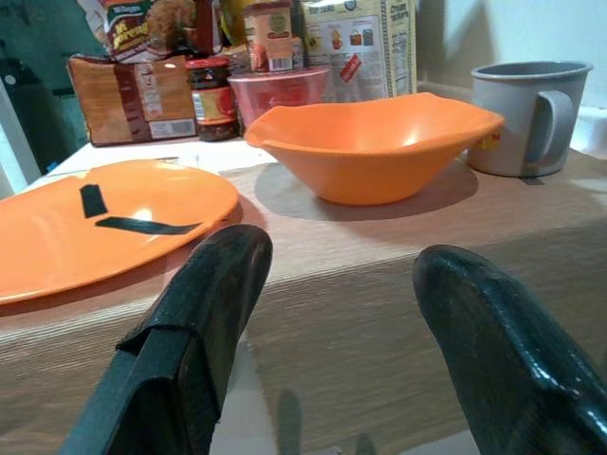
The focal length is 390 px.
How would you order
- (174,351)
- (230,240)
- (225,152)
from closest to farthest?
1. (174,351)
2. (230,240)
3. (225,152)

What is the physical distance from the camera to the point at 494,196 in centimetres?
28.0

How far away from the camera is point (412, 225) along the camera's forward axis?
0.826 feet

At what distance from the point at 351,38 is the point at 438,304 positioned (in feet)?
1.619

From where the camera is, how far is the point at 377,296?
0.737 feet

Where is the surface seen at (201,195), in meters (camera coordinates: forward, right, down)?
(0.306, -0.085, -0.026)

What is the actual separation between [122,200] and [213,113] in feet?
0.749

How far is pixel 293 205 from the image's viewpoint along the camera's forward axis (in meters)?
0.299

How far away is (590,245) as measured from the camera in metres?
0.243

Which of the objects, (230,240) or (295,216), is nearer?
(230,240)

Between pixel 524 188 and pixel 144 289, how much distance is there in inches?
10.76

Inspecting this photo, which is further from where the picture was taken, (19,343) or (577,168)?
(577,168)

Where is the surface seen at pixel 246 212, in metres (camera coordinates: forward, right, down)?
(0.296, -0.047, -0.012)

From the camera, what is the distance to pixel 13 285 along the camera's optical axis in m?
0.209

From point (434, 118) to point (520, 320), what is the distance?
12.01 inches

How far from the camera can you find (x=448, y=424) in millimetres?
308

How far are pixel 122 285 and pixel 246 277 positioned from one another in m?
0.156

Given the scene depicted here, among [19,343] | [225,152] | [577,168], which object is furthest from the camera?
[225,152]

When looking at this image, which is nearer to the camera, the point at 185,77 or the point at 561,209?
the point at 561,209

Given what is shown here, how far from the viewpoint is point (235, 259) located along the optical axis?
0.277 feet

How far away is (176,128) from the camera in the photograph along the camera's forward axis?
0.559m

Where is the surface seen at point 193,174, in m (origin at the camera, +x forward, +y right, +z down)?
(0.341, -0.102, -0.047)

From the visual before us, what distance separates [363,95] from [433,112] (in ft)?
0.703
